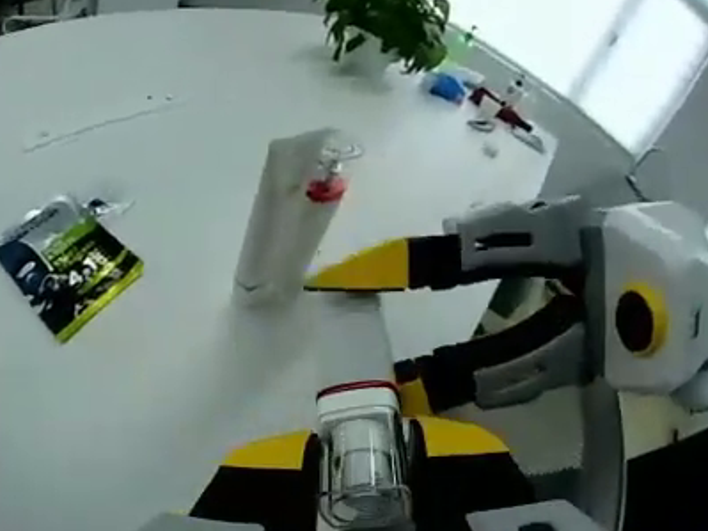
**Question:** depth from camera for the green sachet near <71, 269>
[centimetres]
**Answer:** 29.2

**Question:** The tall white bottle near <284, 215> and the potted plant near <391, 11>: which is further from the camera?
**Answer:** potted plant

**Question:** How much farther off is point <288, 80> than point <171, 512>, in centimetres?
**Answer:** 54.5

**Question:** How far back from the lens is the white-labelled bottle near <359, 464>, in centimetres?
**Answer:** 9.8

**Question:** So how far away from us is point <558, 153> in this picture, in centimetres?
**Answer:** 199.9

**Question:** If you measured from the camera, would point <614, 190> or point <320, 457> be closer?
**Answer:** point <320, 457>

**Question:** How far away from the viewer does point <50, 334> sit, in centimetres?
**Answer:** 24.7

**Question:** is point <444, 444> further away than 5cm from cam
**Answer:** Yes.

